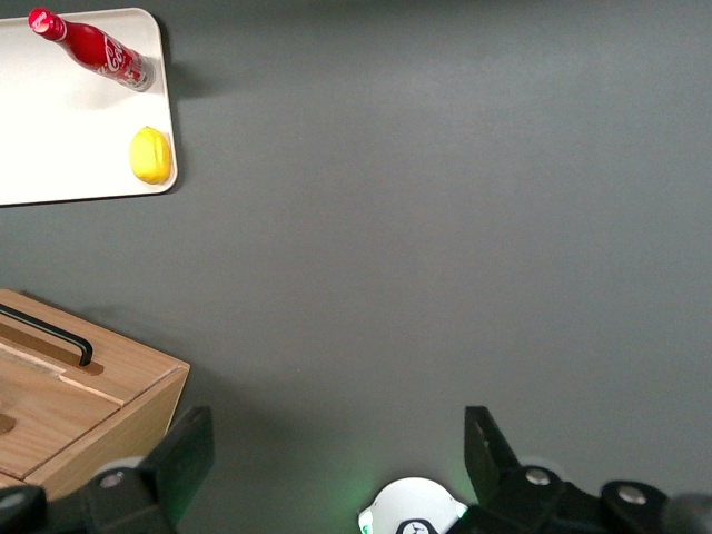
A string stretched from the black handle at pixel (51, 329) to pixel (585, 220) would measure 79.3 cm.
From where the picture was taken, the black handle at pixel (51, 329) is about 58.5 cm away.
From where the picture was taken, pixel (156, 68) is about 63.6 cm away.
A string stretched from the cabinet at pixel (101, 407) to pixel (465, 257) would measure 54.2 cm.
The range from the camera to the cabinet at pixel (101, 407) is 53.0 cm.
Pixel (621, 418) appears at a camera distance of 70.4 cm.
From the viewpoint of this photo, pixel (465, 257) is 67.1 cm away.
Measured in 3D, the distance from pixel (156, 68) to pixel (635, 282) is 80.7 cm.
